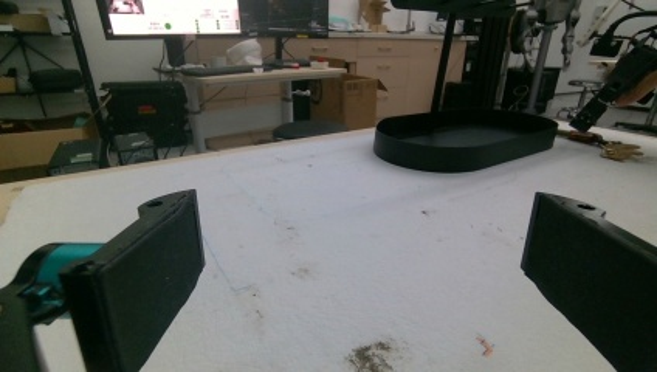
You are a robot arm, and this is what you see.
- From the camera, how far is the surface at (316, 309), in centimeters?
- Depth: 19.2cm.
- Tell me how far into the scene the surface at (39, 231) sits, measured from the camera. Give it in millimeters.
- About 273mm.
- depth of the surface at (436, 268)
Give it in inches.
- 9.1in from the camera.
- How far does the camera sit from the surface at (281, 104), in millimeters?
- About 2150mm.
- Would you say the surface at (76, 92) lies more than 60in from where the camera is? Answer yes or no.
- Yes
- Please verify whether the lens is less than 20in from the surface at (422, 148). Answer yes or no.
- Yes
